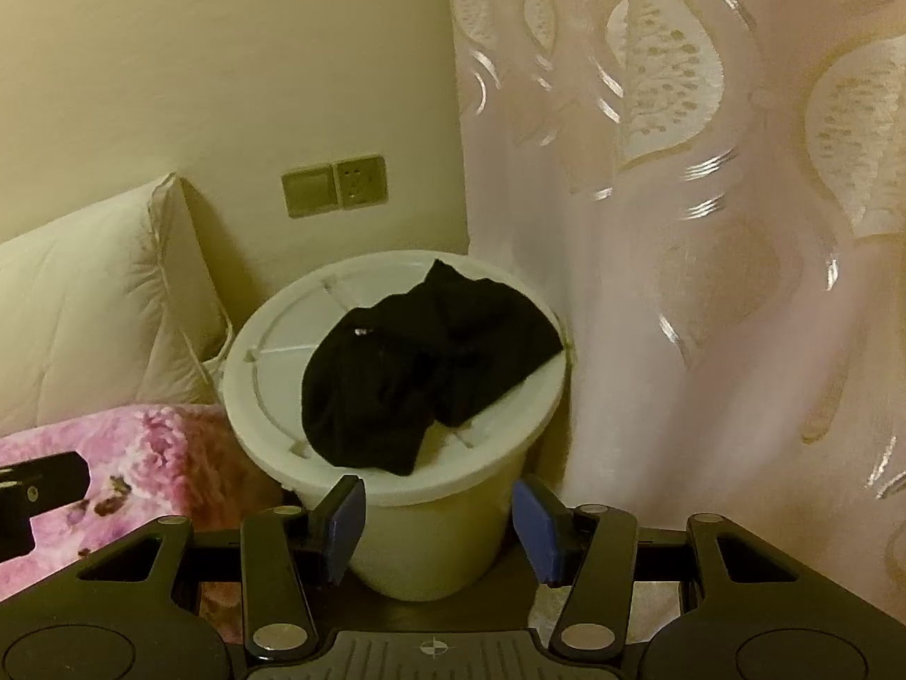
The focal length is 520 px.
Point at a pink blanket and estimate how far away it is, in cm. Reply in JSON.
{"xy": [155, 462], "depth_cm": 65.0}
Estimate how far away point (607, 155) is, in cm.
45.1
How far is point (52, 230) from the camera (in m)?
0.632
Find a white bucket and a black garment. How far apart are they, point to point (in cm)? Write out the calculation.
White bucket: pixel (436, 525), depth ≈ 68.7 cm
Black garment: pixel (436, 351), depth ≈ 63.1 cm
Gap in the image plane ≈ 23.6 cm
Depth gap = 68.7 − 63.1 = 5.6 cm
Distance = √(gap in the image plane² + depth gap²) = √(23.6² + 5.6²) = 24.3 cm
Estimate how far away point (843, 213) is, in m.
0.237
